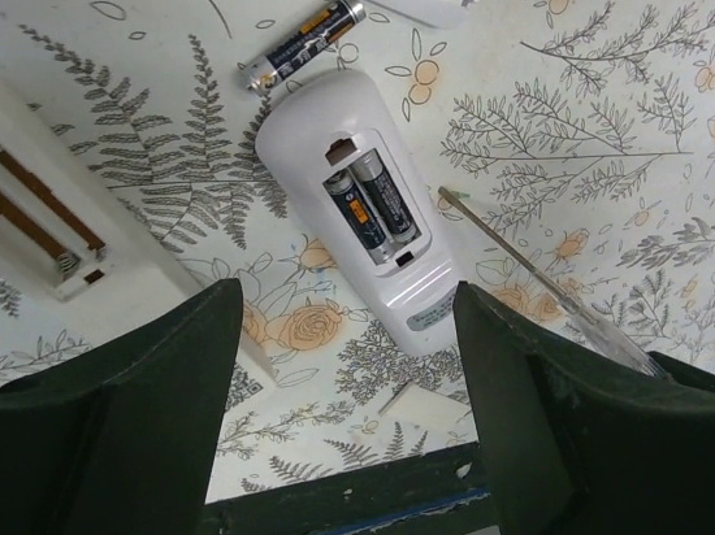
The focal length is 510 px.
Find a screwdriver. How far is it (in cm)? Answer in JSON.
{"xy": [601, 331], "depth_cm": 20.4}
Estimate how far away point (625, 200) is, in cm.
26.5
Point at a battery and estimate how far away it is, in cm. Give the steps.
Location: (343, 13)
Endpoints: (247, 87), (359, 0)
Size in pixels = √((359 − 247)² + (87 − 0)²) = 142 px
Actual size ≈ 4.3 cm
Depth = focal length × actual size ÷ size in pixels = 510 × 4.3 ÷ 142 = 15.4 cm
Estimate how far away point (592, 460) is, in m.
0.065
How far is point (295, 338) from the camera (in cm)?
22.8
